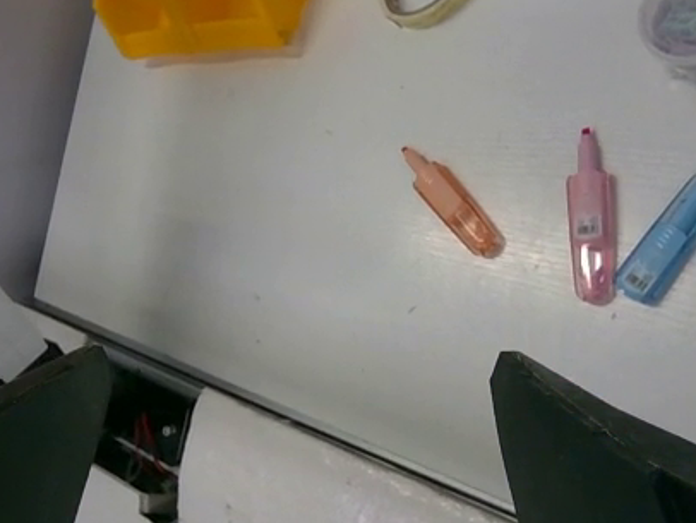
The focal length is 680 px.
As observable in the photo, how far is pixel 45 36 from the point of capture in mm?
848

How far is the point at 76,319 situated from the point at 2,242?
167mm

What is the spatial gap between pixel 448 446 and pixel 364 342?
0.105 m

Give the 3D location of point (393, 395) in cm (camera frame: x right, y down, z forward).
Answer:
(3.4, 10.2, 51.0)

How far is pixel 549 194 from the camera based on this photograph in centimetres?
45.9

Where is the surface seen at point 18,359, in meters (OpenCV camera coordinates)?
(-0.279, 0.083, 0.554)

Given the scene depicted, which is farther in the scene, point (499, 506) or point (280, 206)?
point (280, 206)

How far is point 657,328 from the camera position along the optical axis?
407 mm

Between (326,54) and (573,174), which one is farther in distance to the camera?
(326,54)

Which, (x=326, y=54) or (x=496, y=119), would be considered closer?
(x=496, y=119)

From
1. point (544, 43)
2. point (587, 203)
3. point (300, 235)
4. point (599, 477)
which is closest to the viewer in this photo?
point (599, 477)

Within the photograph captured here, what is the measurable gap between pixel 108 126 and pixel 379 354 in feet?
1.550

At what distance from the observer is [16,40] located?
2.693ft

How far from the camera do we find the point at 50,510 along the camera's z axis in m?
0.117

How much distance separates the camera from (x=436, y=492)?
473 millimetres

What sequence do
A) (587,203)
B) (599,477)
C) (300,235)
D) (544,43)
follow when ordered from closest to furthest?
(599,477) → (587,203) → (544,43) → (300,235)

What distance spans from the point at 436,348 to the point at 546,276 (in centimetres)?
9.5

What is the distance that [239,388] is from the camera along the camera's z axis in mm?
609

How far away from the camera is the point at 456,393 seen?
48.0 centimetres

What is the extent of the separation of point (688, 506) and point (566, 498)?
36mm

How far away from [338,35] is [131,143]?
11.75 inches

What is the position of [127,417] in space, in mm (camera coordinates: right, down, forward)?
(-225, 159, 674)

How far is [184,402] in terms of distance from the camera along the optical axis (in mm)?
640
